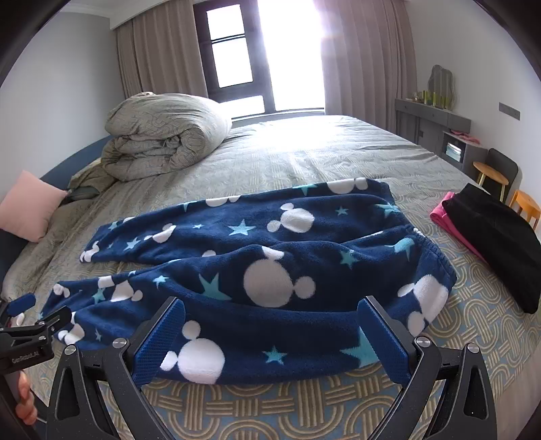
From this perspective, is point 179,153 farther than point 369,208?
Yes

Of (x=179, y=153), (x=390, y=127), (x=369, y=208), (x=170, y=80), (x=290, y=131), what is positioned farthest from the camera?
(x=390, y=127)

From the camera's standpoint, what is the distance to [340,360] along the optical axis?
172mm

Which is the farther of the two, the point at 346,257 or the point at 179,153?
the point at 179,153

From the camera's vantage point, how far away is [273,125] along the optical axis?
141.2cm

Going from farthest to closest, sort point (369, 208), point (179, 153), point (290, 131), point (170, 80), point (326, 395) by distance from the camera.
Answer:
point (170, 80) > point (290, 131) > point (179, 153) > point (369, 208) > point (326, 395)

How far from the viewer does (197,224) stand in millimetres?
408

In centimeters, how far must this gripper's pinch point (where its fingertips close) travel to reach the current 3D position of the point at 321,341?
10.5

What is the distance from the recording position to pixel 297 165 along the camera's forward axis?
68.5 cm

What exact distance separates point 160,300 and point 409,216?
1.561 ft

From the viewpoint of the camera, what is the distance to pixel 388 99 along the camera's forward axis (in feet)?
7.10

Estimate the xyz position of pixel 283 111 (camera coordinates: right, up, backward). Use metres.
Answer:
(0.131, 1.528, -2.271)

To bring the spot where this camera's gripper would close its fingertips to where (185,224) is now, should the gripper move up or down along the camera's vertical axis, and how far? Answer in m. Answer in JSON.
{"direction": "up", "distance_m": 0.057}

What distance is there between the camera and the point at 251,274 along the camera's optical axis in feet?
0.80

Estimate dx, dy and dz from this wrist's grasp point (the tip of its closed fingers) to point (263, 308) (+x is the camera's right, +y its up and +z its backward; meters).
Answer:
(-0.012, -0.049, -0.099)

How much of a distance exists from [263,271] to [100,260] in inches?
16.41

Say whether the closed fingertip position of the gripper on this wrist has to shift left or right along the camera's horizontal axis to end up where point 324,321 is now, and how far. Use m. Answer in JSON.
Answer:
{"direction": "right", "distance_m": 0.052}

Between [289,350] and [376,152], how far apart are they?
0.81 meters

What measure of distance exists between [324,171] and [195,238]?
441 millimetres

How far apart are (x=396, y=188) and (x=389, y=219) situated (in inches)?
8.35

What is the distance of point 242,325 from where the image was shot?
8.39 inches

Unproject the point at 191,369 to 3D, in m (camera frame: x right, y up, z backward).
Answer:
(-0.089, -0.148, -0.179)

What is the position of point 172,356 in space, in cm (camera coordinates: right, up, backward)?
(-11.6, -14.1, -18.9)

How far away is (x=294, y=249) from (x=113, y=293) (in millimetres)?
309

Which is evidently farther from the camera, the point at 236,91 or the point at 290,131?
the point at 236,91

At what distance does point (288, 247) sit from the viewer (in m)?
0.27

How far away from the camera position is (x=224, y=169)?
2.486ft
